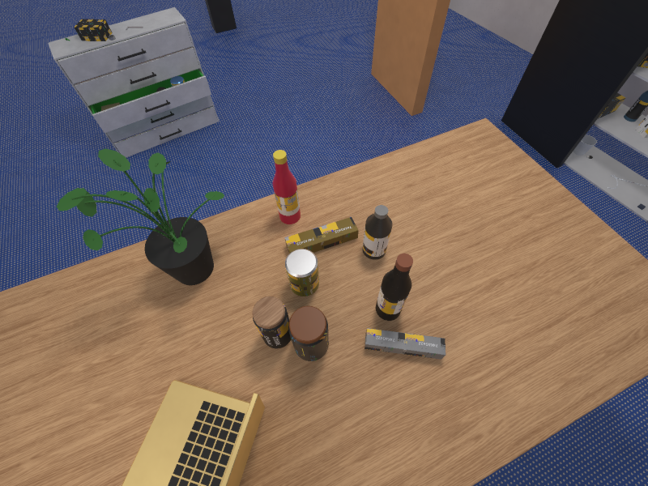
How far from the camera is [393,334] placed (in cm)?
75.7

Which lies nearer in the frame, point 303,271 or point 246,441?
point 246,441

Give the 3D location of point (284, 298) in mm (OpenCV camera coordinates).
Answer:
(-96, 136, 848)

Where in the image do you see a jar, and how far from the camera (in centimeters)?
(309, 333), 65.9 centimeters

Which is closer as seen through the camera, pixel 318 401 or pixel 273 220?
pixel 318 401

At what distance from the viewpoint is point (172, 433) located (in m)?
0.684

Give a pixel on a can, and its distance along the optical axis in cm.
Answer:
(302,272), 76.2 cm

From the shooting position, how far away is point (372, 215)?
2.645ft

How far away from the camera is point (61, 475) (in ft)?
2.165

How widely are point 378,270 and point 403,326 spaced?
0.499ft

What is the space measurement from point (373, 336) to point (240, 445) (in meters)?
0.350

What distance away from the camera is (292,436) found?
68.7cm

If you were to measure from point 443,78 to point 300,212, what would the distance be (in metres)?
2.086

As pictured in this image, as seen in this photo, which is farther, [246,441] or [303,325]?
[303,325]

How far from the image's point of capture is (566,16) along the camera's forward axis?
164.1 cm

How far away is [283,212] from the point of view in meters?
0.927

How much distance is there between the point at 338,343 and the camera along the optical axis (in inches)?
30.94

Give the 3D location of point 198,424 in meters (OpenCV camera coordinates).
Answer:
(-0.249, 0.362, 0.690)

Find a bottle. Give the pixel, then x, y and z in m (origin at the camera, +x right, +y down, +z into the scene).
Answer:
(285, 189), at (-0.095, -0.130, 0.851)

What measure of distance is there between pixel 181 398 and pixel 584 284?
96.8 centimetres
